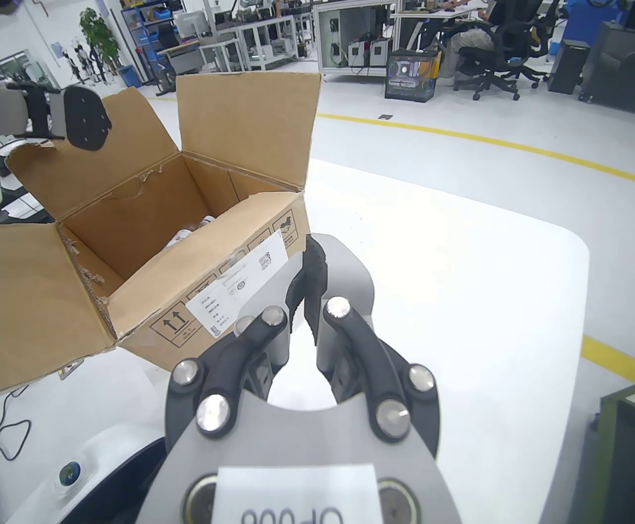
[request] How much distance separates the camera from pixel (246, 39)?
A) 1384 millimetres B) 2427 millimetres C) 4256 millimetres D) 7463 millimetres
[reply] C
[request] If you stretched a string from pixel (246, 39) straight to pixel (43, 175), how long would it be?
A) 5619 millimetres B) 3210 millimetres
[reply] A
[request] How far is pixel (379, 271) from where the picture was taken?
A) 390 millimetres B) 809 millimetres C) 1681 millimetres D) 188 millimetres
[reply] A
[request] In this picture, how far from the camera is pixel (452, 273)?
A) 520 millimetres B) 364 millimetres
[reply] B
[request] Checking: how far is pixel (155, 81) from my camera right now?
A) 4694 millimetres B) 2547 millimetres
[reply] A
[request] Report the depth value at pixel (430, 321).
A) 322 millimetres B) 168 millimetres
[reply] A
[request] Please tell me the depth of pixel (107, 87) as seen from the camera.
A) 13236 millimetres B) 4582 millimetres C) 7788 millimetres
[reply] B
